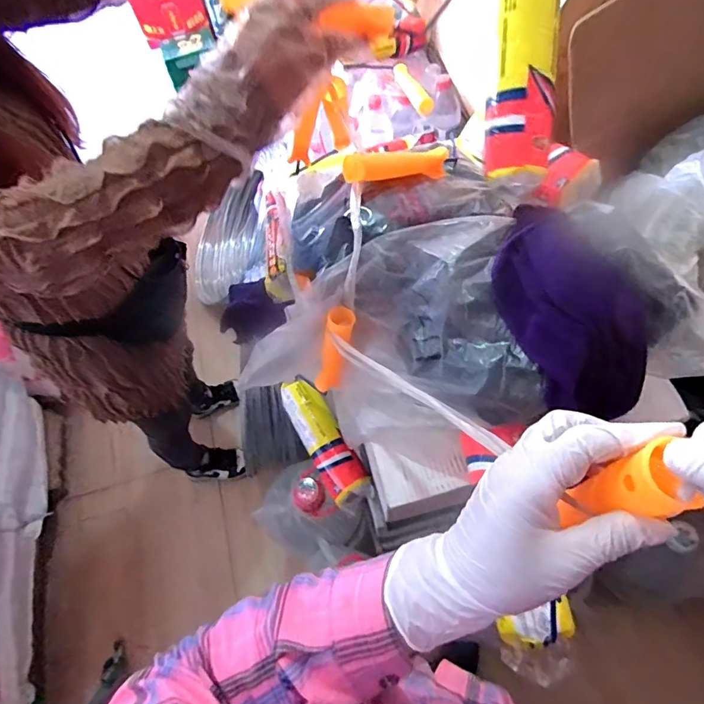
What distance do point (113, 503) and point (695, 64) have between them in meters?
1.83

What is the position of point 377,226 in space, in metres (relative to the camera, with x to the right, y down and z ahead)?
(0.032, -0.156, 0.563)

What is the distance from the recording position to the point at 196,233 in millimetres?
1813

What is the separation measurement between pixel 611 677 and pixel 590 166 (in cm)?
127.5

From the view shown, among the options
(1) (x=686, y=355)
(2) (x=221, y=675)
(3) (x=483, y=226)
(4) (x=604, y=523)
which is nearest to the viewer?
(4) (x=604, y=523)

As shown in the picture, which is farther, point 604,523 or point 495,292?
point 495,292

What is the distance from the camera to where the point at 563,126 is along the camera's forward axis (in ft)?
2.50

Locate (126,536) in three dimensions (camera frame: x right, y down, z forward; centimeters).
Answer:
(-74.9, 61.0, 154.0)

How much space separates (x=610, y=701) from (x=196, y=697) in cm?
134.8

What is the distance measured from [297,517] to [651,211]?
915 mm

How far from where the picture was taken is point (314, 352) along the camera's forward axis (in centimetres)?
60.0

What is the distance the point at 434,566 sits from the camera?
273mm

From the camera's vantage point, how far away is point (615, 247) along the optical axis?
0.44 metres

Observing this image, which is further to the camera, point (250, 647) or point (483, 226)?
point (483, 226)

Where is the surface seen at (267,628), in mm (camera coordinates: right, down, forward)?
(-55, 180, 301)

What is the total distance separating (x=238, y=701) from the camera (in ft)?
0.96

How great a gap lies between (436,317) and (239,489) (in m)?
1.17

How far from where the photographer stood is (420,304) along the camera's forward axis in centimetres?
52.4

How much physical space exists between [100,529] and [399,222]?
1507mm

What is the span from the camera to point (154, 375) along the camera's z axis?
0.88 metres

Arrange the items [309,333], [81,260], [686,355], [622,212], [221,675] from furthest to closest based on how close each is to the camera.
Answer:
1. [622,212]
2. [309,333]
3. [686,355]
4. [81,260]
5. [221,675]

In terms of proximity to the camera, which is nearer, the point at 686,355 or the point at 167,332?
the point at 686,355

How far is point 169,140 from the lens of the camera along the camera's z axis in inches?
14.65
